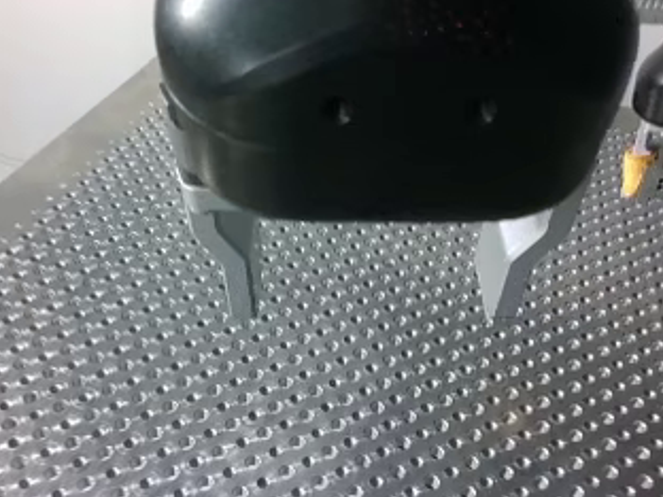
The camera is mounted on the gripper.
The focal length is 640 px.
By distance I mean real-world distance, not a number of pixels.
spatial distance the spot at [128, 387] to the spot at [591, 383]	300 millimetres
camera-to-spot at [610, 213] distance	588 millimetres
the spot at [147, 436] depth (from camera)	370 millimetres
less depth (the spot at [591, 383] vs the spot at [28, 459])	the spot at [28, 459]
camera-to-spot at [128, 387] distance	395 millimetres
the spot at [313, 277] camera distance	488 millimetres
